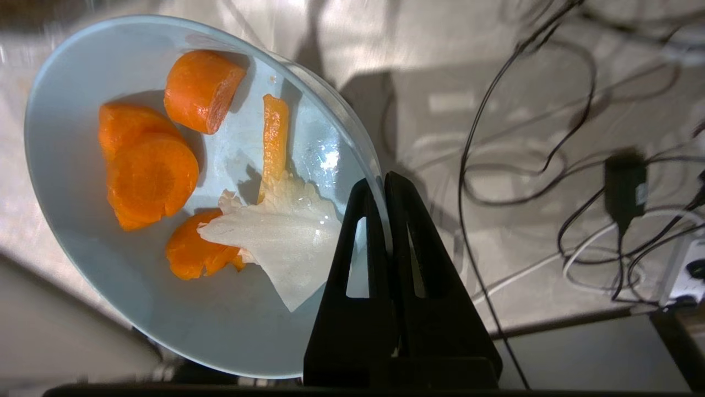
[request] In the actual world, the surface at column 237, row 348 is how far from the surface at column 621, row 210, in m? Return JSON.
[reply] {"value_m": 0.647}
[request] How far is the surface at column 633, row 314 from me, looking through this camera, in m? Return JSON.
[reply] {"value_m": 0.773}
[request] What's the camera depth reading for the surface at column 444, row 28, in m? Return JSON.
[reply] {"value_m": 0.466}
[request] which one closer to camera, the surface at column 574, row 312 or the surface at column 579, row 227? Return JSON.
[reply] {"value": "surface at column 579, row 227"}
